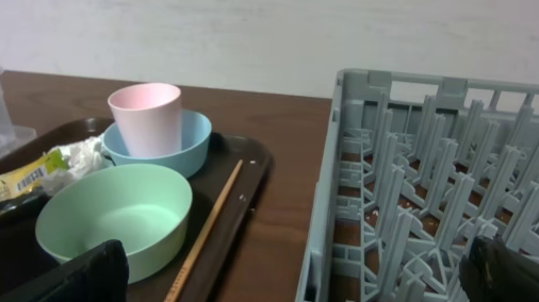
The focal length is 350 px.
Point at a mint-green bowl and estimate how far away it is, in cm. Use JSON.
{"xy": [126, 204], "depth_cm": 33.7}
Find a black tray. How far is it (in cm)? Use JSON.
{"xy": [0, 259], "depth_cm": 29.0}
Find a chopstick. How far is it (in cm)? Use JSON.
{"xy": [178, 284], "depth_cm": 26.9}
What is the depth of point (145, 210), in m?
0.339
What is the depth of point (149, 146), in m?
0.373
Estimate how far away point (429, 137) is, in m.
0.417
